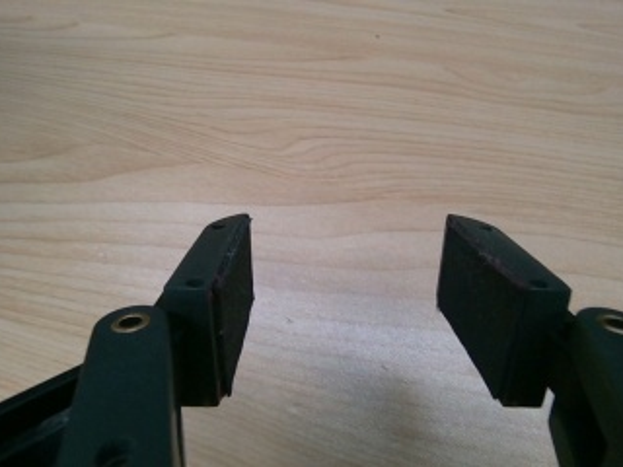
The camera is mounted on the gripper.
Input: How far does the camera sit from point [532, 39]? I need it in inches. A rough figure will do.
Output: around 9 inches
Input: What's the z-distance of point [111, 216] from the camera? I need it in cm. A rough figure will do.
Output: around 17 centimeters
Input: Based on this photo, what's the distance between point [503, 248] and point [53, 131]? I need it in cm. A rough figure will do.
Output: around 21 centimeters
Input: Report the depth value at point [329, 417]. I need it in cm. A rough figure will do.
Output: around 13 centimeters
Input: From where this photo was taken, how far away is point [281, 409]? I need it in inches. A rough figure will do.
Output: around 5 inches
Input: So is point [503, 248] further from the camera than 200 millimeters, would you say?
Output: nope
